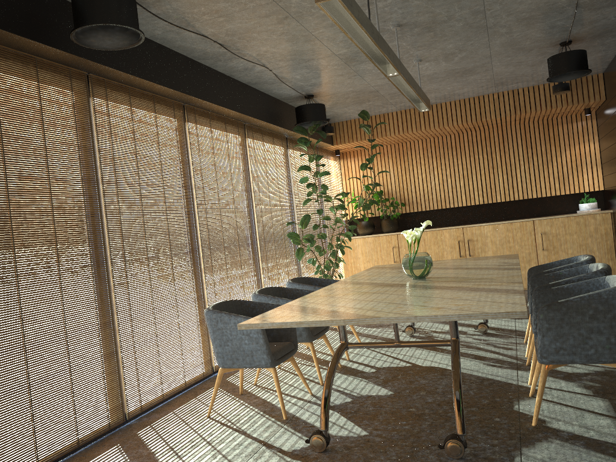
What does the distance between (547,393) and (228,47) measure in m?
4.42

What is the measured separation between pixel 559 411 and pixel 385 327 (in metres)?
3.84

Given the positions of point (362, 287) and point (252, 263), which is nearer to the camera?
point (362, 287)

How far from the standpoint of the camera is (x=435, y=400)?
438cm

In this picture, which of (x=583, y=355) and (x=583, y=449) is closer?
(x=583, y=449)

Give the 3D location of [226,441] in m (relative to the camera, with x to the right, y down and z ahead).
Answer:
(-0.61, 1.58, 4.00)

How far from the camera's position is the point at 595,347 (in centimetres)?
351

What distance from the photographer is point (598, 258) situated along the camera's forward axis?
30.1 ft

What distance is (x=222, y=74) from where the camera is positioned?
21.0ft

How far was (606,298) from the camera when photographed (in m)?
3.47

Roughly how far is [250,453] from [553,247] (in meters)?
7.51

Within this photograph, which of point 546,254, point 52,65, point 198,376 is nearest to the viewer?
point 52,65

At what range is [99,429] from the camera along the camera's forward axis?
4334 mm

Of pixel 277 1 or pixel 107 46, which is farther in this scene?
pixel 277 1

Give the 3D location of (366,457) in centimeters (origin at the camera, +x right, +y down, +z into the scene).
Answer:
(38, 147, 345)

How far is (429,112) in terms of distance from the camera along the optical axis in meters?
9.56

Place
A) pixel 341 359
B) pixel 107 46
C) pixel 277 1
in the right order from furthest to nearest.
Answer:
pixel 341 359 > pixel 277 1 > pixel 107 46

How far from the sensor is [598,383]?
14.3ft

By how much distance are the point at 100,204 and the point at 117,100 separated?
1.04 m

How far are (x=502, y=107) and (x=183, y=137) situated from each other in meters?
5.79

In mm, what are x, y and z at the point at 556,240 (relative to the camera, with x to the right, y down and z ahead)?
(4368, 164, 9391)

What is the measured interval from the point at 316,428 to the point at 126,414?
1.77 metres

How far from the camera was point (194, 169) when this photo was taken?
604 cm
